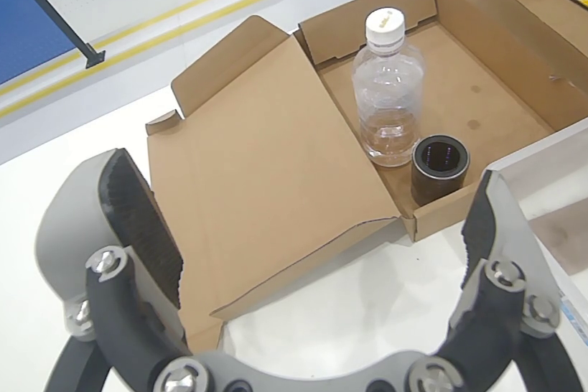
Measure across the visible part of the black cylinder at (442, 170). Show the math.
Physical size ≈ 4.7 cm
Endpoints: (411, 170), (466, 170)
Size in the image = 466 − 411 = 55 px
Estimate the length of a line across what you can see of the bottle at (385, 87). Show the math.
Physical size ≈ 6.0 cm
Endpoints: (354, 87), (421, 87)
Size in the image = 421 − 354 = 67 px
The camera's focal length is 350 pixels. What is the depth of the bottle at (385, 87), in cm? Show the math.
Distance from the camera = focal length × physical size ÷ size in the image = 350 × 6.0 ÷ 67 = 31.3 cm
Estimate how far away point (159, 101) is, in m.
0.569
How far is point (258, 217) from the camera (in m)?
0.370
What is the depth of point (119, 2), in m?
2.135
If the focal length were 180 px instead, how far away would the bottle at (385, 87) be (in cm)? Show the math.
Distance from the camera = focal length × physical size ÷ size in the image = 180 × 6.0 ÷ 67 = 16.1 cm
